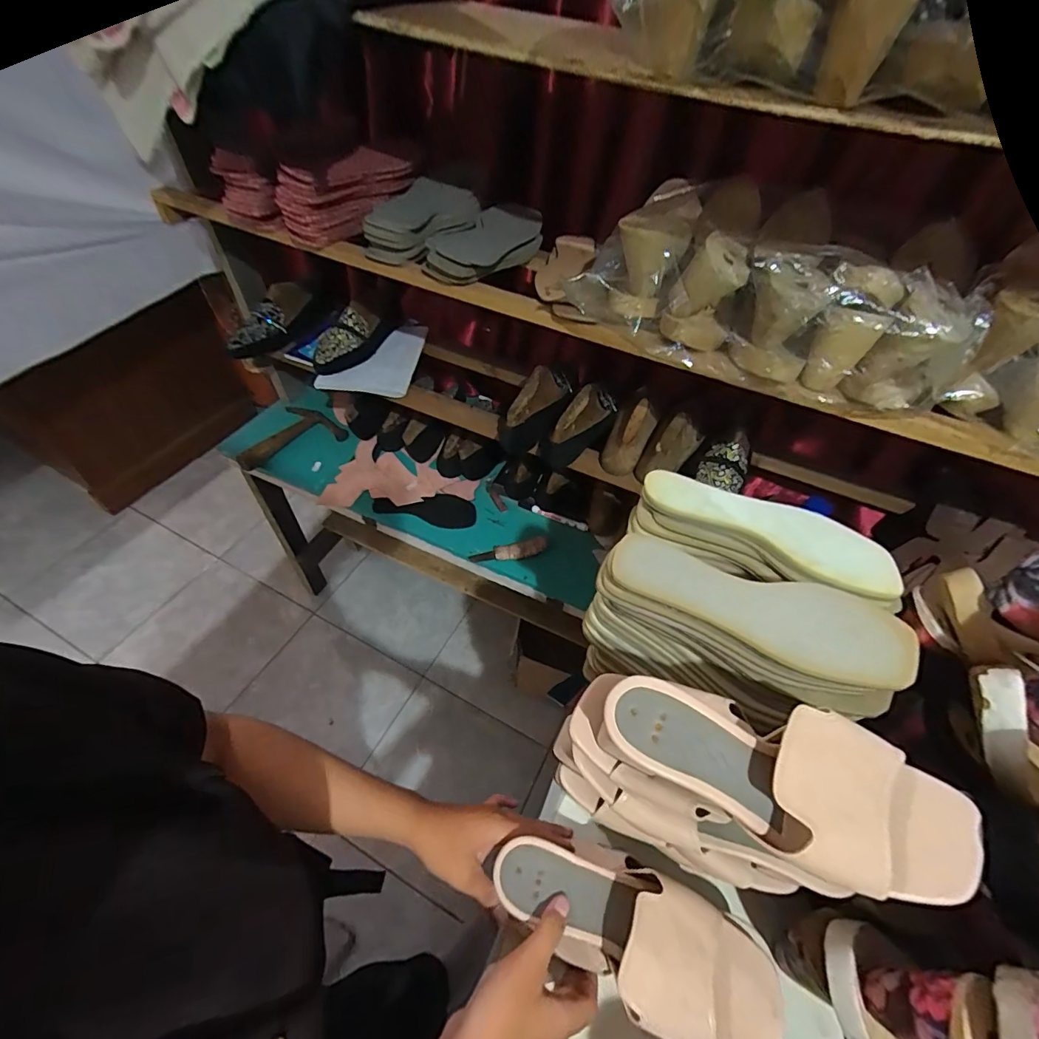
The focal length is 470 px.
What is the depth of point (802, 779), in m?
0.279
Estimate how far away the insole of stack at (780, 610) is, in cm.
38.3
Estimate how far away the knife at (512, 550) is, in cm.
86.3
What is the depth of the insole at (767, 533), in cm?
46.4
